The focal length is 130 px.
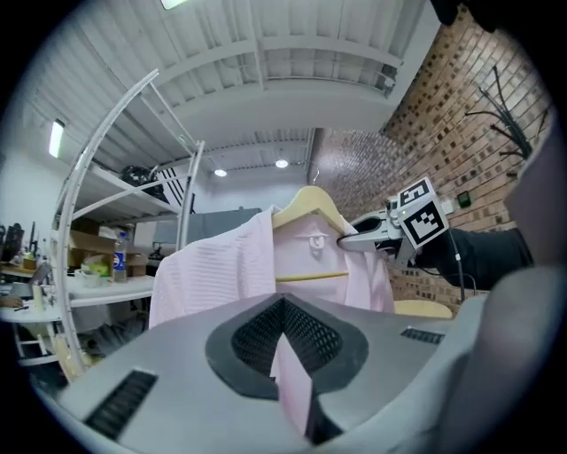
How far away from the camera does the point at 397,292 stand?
1.541 meters

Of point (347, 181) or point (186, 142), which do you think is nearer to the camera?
point (186, 142)

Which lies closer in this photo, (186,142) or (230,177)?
(186,142)

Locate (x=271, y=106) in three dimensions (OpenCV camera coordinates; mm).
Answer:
(-158, -1292, 1185)

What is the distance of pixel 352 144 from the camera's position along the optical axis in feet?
7.197

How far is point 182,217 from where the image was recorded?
29.58 inches

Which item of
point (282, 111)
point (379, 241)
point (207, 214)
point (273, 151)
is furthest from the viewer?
point (273, 151)

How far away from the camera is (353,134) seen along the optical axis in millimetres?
2054

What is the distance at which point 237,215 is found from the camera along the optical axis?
196.6 centimetres

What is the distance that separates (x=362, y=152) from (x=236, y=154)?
6.598 metres

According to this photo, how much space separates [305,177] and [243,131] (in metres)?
6.389

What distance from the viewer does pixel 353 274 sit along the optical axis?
0.224 m

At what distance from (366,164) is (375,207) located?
70.8 cm

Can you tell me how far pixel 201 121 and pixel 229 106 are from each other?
0.420m

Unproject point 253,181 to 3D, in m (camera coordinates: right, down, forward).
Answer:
(-1.826, -2.445, 7.294)

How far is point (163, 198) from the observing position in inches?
131.30

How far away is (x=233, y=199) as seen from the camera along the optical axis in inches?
269.79

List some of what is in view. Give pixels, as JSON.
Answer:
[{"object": "black coat rack", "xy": [513, 124]}]
